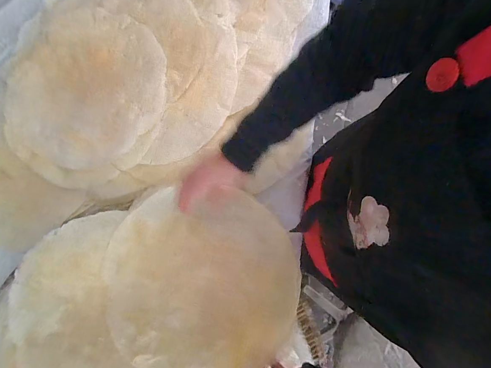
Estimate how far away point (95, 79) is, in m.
0.583
